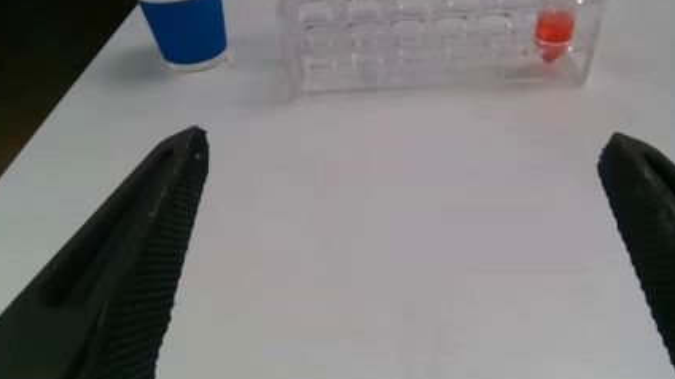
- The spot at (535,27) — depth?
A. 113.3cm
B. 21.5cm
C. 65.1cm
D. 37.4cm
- D
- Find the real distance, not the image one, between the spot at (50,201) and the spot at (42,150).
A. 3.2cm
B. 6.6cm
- B
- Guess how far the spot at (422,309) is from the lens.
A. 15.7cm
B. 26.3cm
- B
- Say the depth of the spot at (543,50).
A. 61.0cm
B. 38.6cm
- B
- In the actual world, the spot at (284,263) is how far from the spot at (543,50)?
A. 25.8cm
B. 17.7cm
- A
